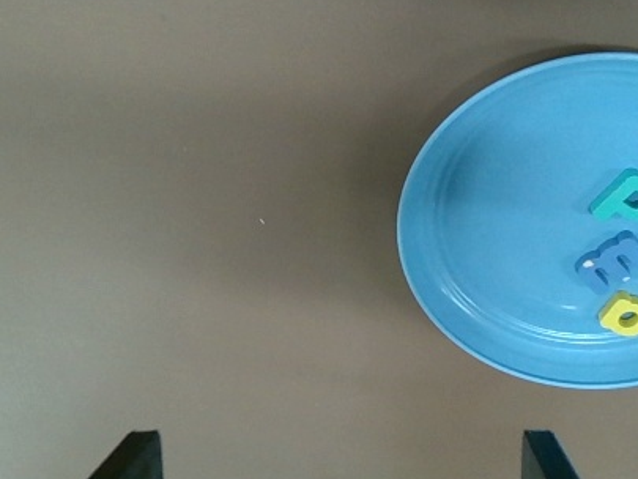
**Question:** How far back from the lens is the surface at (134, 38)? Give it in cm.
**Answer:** Around 33 cm.

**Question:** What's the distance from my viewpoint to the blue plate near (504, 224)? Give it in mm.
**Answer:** Around 321 mm.

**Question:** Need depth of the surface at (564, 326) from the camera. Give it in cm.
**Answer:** Around 34 cm.

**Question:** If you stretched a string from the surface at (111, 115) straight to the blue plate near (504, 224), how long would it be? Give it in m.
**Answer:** Around 0.23 m.

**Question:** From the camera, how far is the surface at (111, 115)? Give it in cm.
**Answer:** Around 36 cm.

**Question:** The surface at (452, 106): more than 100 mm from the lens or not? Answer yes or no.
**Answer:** Yes.

